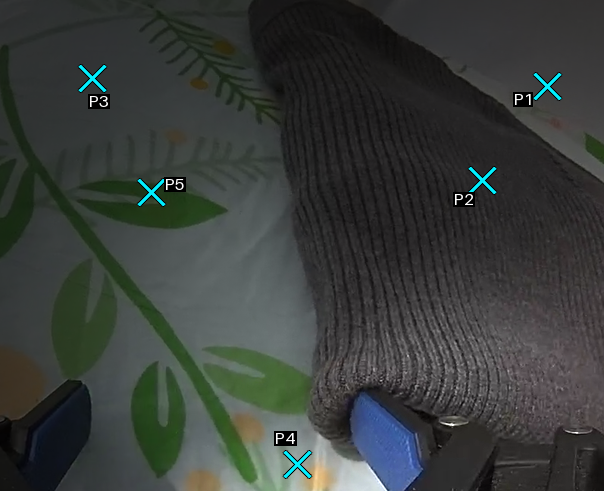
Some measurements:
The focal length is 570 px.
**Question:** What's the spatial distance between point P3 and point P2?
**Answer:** approximately 186 millimetres

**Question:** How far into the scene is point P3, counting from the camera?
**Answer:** approximately 253 millimetres

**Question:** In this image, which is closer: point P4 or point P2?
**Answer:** point P4

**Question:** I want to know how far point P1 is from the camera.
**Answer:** approximately 520 millimetres

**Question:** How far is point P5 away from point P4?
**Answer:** approximately 120 millimetres

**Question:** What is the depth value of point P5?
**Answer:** approximately 223 millimetres

